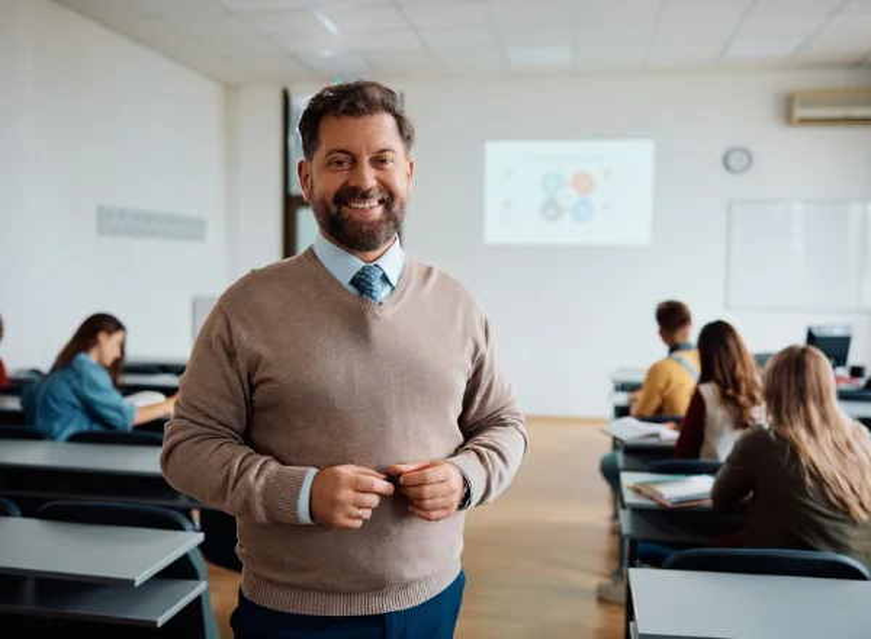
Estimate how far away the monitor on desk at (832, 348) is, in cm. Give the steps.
Edges: (805, 342), (851, 342)
Actual size: about 30.2 cm
Size in pixels = 851 - 805 = 46 px
Focal length: about 790 px
Distance = focal length * actual size / size in pixels = 790 * 30.2 / 46 = 518.7 cm
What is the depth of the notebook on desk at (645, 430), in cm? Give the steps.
Edges: (601, 430), (676, 429)
Actual size: about 33.1 cm
Size in pixels = sqrt((676 - 601)^2 + (430 - 429)^2) = 75 px
Distance = focal length * actual size / size in pixels = 790 * 33.1 / 75 = 348.7 cm
